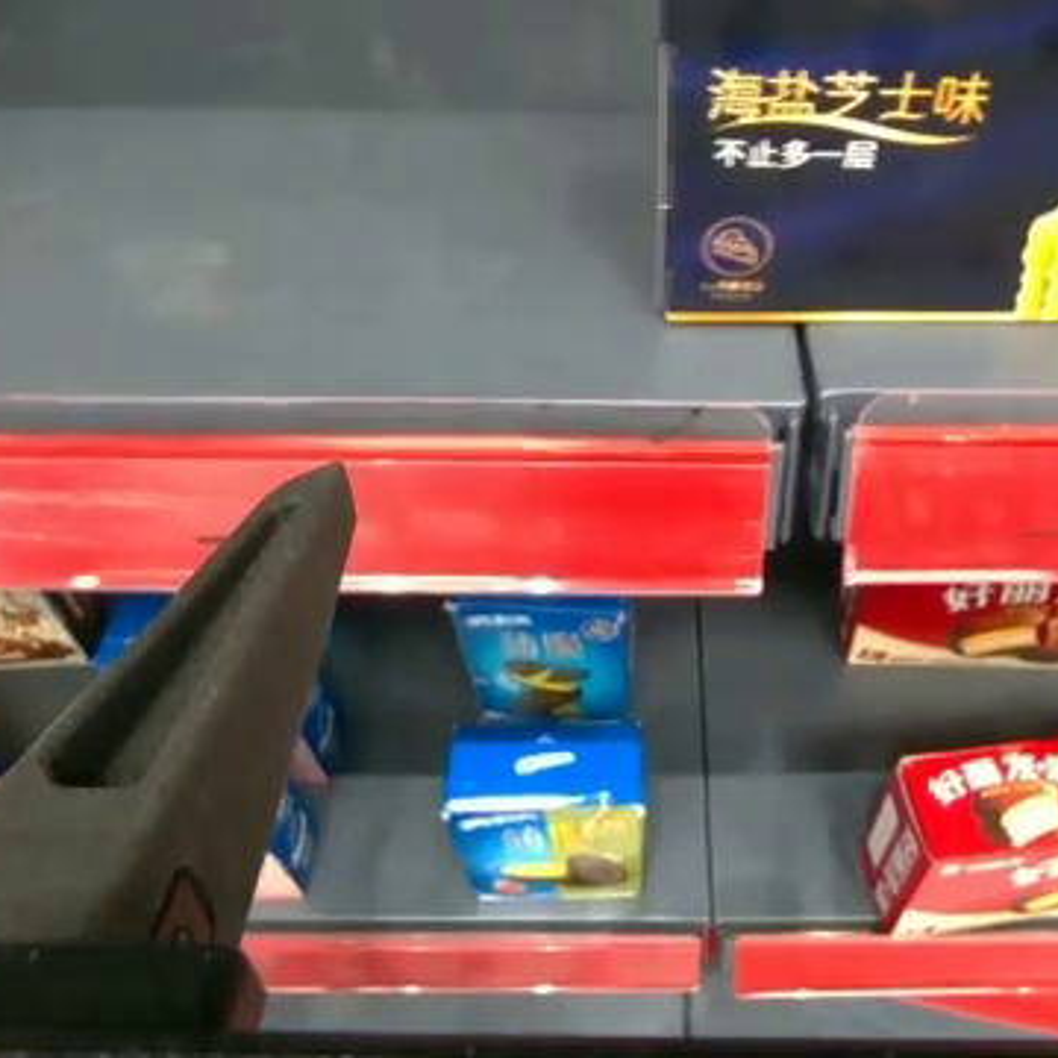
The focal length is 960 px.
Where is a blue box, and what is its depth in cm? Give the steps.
Position in the image: (542, 797)
Endpoints: (445, 811), (645, 811)
Span in the image = 645 - 445 = 200 px
True span ≈ 9.8 cm
Depth = focal length × true span / span in the image = 960 × 9.8 / 200 = 47.0 cm
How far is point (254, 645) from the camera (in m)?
0.093
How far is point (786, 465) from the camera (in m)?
0.236
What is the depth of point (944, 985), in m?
0.561
